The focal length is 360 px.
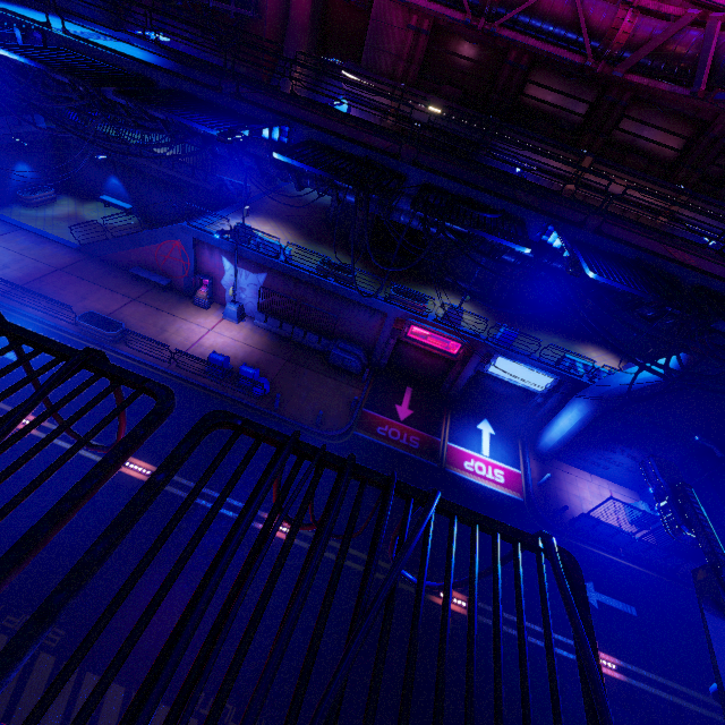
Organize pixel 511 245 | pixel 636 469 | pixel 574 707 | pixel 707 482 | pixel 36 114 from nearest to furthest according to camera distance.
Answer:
1. pixel 511 245
2. pixel 574 707
3. pixel 707 482
4. pixel 636 469
5. pixel 36 114

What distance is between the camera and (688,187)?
18266 millimetres

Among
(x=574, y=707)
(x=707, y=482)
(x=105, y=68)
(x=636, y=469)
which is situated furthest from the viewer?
(x=636, y=469)

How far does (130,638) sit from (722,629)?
3475 millimetres

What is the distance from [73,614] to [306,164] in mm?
14721

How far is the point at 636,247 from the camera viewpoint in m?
9.59

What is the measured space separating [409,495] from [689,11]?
19.5 meters

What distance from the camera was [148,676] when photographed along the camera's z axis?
5.36 feet

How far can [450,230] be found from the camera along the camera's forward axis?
1223cm

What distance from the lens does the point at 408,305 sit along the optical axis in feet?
66.6

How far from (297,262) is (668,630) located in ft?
83.0

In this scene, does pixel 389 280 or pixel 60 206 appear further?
pixel 60 206

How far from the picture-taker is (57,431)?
2318mm

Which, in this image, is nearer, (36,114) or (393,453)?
(393,453)

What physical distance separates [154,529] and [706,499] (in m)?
24.1

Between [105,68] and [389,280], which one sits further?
[389,280]

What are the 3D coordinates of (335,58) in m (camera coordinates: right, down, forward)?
(-2.20, -25.08, 29.89)

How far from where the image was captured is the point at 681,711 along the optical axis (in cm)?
1363

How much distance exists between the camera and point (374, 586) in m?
14.0

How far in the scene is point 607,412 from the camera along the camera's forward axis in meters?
18.5

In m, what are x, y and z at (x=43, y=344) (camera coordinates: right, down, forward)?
(-2.40, -0.13, 2.73)

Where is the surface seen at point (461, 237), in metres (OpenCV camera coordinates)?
(3.37, -4.26, 12.34)

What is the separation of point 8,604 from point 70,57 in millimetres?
15858
